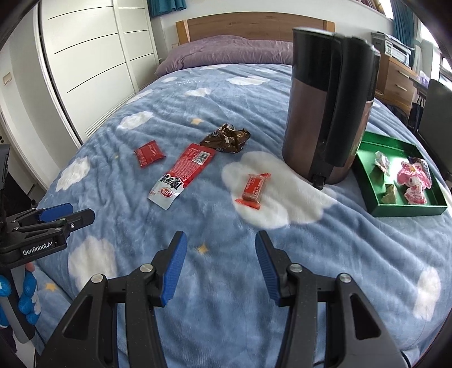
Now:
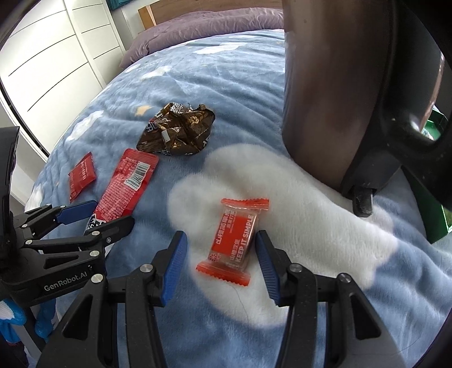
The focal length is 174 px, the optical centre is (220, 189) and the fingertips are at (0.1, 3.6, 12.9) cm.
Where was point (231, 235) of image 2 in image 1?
[253, 185]
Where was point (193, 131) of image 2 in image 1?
[238, 141]
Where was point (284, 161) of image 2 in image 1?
[280, 161]
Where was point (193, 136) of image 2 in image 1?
[237, 143]
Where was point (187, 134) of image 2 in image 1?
[235, 141]
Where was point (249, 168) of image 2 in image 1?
[263, 162]
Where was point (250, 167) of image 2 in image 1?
[264, 161]
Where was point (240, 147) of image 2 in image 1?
[260, 153]
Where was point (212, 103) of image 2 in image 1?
[245, 127]
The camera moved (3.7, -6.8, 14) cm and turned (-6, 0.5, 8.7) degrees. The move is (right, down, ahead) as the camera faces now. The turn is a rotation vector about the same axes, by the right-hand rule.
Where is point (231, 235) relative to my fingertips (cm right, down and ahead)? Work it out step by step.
Same point in image 1: (253, 185)
Lens distortion: small
With the camera's turn undone = (253, 185) rotated by (6, -0.5, -8.7) degrees = (249, 162)
Shift in y = 162 - 235 = -73 px
Pixels from centre = 162 - 189 = -27 px
Depth = (focal length * move down - pixels from centre * move ahead) / shift = (174 * (-6.8) - (-27) * 14) / (-73) = (-1183.2 - (-378)) / (-73) = -805.2 / (-73) = 11.0 cm
Right of the camera = (x - centre x) * depth / focal length = (231 - 220) * 11.0 / 174 = 0.7 cm
Down from the camera = (y - centre y) * depth / focal length = (235 - 189) * 11.0 / 174 = 2.9 cm
Offset = (right, down, depth) - fingertips = (0.7, 2.9, 11.0) - (0.1, 3.6, 12.9) = (0.6, -0.7, -1.9) cm
Between the fingers? maybe
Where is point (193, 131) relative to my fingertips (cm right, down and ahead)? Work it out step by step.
Same point in image 1: (238, 141)
Lens distortion: small
With the camera's turn undone = (238, 141) rotated by (6, -0.5, -8.7) degrees = (228, 119)
Shift in x = 228 - 193 = 35 px
Pixels from centre = 228 - 220 = 8 px
Depth = (focal length * move right - pixels from centre * move ahead) / shift = (174 * 3.7 - 8 * 14) / 35 = (643.8 - 112) / 35 = 531.8 / 35 = 15.2 cm
Right of the camera ~ -2.5 cm
Down from the camera ~ -5.3 cm
Offset = (right, down, depth) - fingertips = (-2.5, -5.3, 15.2) - (0.1, 3.6, 12.9) = (-2.6, -8.9, 2.3) cm
Between the fingers? no
